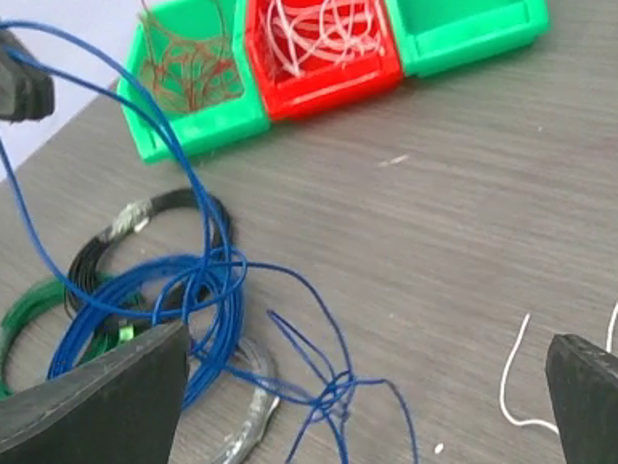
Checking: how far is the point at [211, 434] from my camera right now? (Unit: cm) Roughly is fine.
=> 39
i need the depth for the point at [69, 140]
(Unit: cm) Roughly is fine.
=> 72
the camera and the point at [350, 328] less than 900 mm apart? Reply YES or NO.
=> YES
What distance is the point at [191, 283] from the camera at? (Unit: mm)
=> 452
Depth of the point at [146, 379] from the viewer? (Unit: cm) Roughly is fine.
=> 13
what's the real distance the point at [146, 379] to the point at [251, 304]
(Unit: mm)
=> 324
